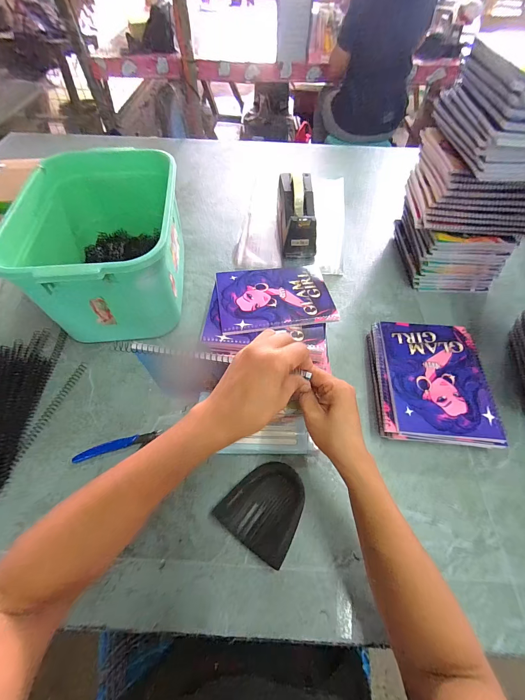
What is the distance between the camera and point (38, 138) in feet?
3.016

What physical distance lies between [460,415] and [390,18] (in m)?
1.853

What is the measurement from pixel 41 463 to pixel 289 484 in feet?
1.177

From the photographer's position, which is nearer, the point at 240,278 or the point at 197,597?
the point at 197,597

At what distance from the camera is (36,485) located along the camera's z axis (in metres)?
0.417

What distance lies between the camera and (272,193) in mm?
833

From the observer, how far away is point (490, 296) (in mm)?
619

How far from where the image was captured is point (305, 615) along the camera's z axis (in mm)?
343

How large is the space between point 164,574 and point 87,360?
0.356 m

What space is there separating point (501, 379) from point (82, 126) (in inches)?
111.00

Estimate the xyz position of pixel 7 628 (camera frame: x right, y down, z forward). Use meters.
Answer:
(-0.169, 0.185, 0.196)

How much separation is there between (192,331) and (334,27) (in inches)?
87.92

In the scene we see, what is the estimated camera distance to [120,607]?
34.7 centimetres

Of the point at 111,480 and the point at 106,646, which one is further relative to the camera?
the point at 106,646

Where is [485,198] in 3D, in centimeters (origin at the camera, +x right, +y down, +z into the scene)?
(36.9, -25.2, 49.0)

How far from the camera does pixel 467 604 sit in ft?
1.141

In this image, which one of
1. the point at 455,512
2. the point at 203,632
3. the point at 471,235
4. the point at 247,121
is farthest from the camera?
the point at 247,121

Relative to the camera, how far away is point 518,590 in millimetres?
356

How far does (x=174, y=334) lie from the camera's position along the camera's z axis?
550 millimetres

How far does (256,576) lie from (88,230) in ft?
2.288

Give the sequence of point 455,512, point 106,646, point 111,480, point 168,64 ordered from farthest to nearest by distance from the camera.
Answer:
point 168,64 > point 106,646 > point 455,512 > point 111,480

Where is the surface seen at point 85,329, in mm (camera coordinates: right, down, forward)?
(-310, -36, 517)

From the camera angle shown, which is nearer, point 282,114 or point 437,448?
point 437,448
